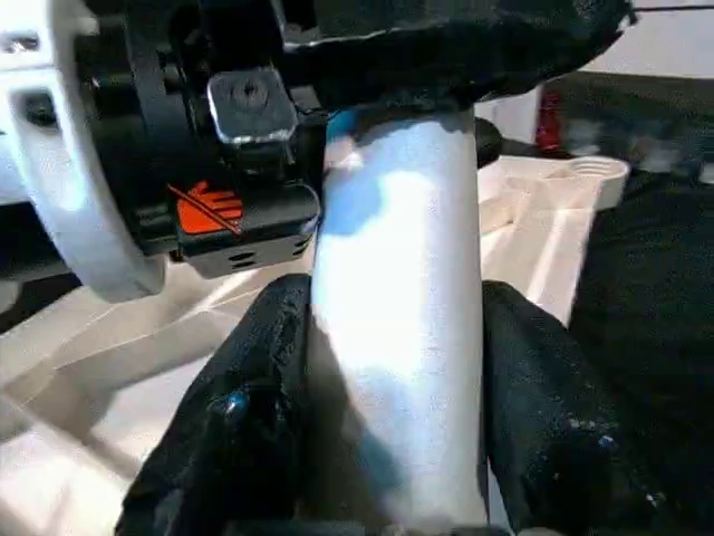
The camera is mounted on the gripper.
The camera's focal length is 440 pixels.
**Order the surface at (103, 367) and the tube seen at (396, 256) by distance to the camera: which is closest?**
The tube seen at (396, 256)

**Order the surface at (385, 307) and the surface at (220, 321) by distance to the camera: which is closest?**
The surface at (385, 307)

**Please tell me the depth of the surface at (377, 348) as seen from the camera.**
83 millimeters

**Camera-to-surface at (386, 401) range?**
80 millimeters

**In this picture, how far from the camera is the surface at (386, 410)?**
80 millimeters

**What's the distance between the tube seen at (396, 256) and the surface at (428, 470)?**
40 millimeters

